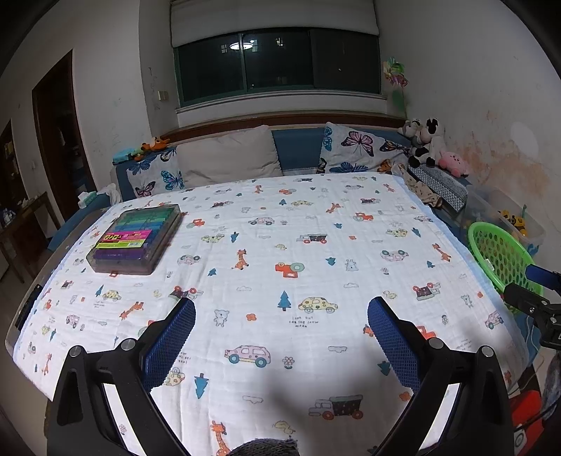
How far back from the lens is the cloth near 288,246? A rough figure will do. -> 38 cm.
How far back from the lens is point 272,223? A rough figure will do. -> 44 cm.
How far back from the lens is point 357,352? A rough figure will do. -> 21 cm.
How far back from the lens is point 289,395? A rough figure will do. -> 18 cm.
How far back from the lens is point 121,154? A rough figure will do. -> 124 cm.
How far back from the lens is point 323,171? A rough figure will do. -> 123 cm.
